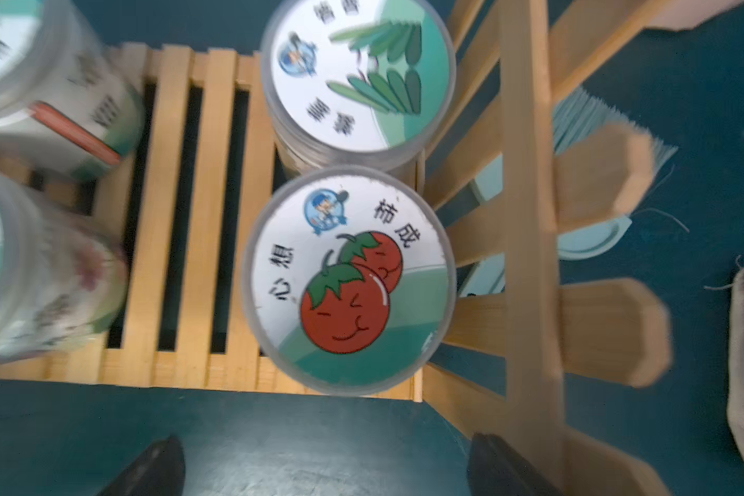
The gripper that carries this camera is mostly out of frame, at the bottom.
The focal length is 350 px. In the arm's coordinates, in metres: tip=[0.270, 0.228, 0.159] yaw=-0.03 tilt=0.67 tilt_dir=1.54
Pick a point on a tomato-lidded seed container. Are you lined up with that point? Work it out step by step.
Tomato-lidded seed container: at (350, 275)
Going straight down, the gripper lands at: (322, 392)
Offset right in the image ≈ 0.010 m
Offset up in the image ≈ 0.053 m
Image right, in the arm's axes = (cos(yaw), sin(yaw)) = (cos(-0.03), sin(-0.03)) = (1.000, -0.030)
Image up, in the arm's axes = (-sin(yaw), cos(yaw)) = (0.030, 1.000)
Move = offset right * image right + offset up * image up = 0.010 * (1.000, -0.030) + 0.053 * (0.030, 1.000) = (0.012, 0.053) m
Target = tip + move = (0.270, 0.228) + (0.012, 0.053) = (0.282, 0.281) m
Distance to move = sqrt(0.012^2 + 0.053^2) = 0.054 m
Lined up (within 0.02 m)? 0.054 >= 0.02, so no
